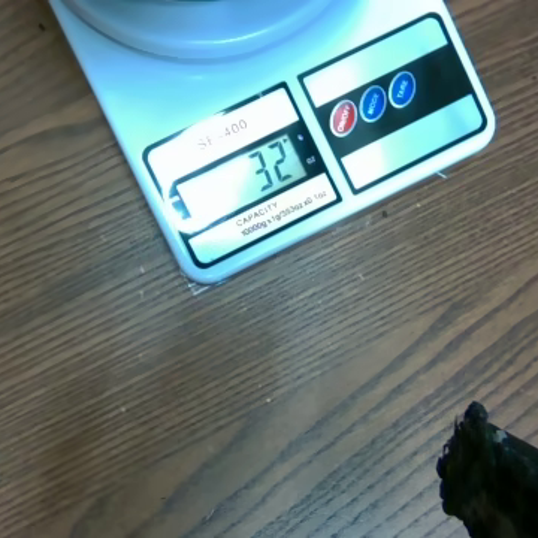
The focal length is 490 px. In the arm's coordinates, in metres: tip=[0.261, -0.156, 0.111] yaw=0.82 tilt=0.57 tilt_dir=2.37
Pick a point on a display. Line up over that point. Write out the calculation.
Display: pixel (211, 195)
Going straight down, the gripper lands at: (220, 377)
Offset right in the image ≈ -0.004 m
Offset up in the image ≈ 0.077 m
Image right, in the arm's axes = (cos(yaw), sin(yaw)) = (cos(0.82), sin(0.82)) = (0.682, 0.731)
Image up, in the arm's axes = (-sin(yaw), cos(yaw)) = (-0.731, 0.682)
Move = offset right * image right + offset up * image up = -0.004 * (0.682, 0.731) + 0.077 * (-0.731, 0.682) = (-0.059, 0.050) m
Target = tip + move = (0.261, -0.156) + (-0.059, 0.050) = (0.202, -0.106) m
Length of the move = sqrt((-0.059)^2 + 0.050^2) = 0.077 m
Lined up before the move (within 0.02 m)? 0.077 >= 0.02, so no
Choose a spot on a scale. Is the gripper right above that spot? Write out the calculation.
Scale: pixel (290, 105)
Going straight down, the gripper lands at: (220, 377)
Offset right in the image ≈ 0.028 m
Offset up in the image ≈ 0.115 m
Image right, in the arm's axes = (cos(yaw), sin(yaw)) = (cos(0.82), sin(0.82)) = (0.682, 0.731)
Image up, in the arm's axes = (-sin(yaw), cos(yaw)) = (-0.731, 0.682)
Move = offset right * image right + offset up * image up = 0.028 * (0.682, 0.731) + 0.115 * (-0.731, 0.682) = (-0.065, 0.099) m
Target = tip + move = (0.261, -0.156) + (-0.065, 0.099) = (0.196, -0.057) m
Length of the move = sqrt((-0.065)^2 + 0.099^2) = 0.118 m
Lined up (within 0.02 m)? 0.118 >= 0.02, so no
